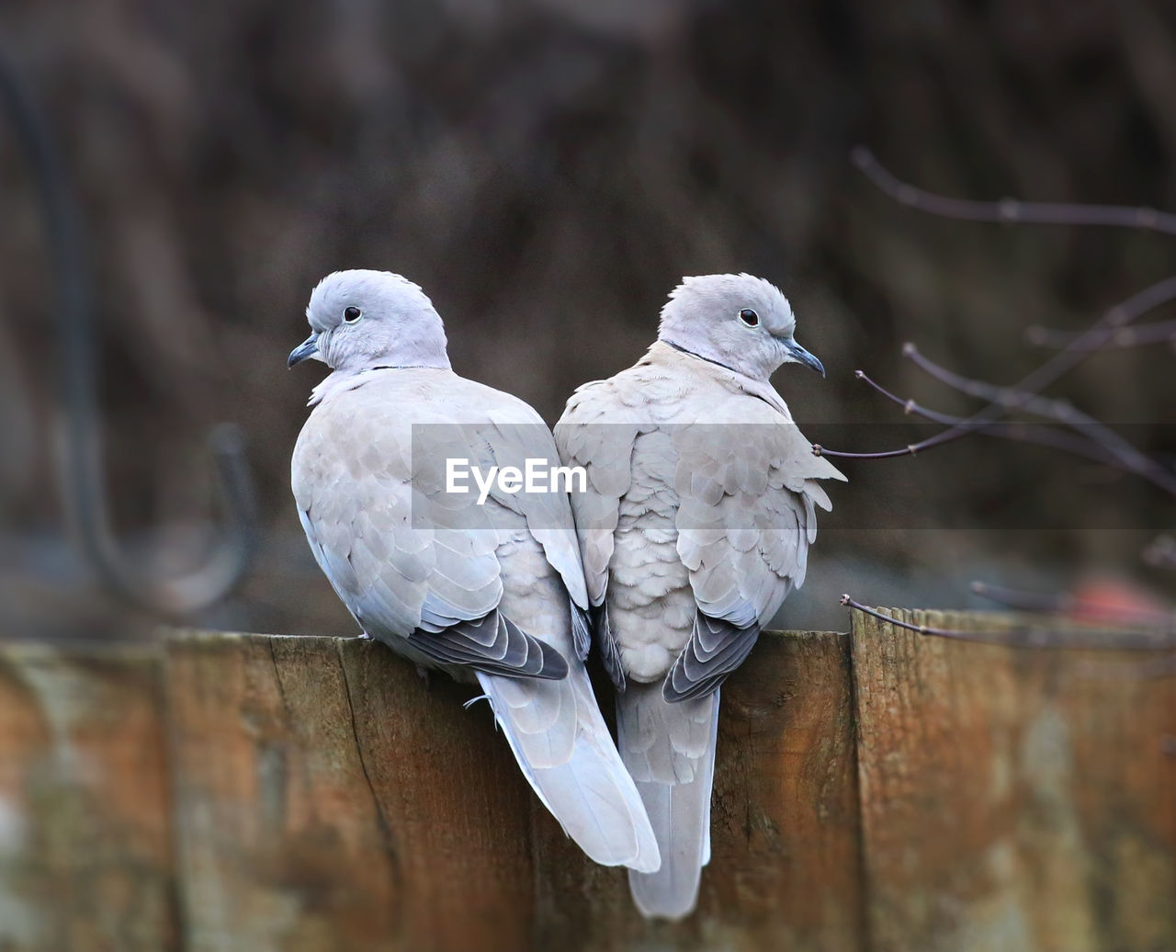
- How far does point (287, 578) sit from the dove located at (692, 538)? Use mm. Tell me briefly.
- About 342 millimeters.
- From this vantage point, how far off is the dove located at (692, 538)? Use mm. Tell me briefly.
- Close to 820 millimeters.
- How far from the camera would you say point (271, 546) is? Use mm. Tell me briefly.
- I'd say 1052 millimeters.
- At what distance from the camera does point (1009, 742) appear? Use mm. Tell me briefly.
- Roughly 926 millimeters from the viewpoint.
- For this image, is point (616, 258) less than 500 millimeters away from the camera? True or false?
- false
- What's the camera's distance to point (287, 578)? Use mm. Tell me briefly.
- It's roughly 1078 millimeters from the lens.
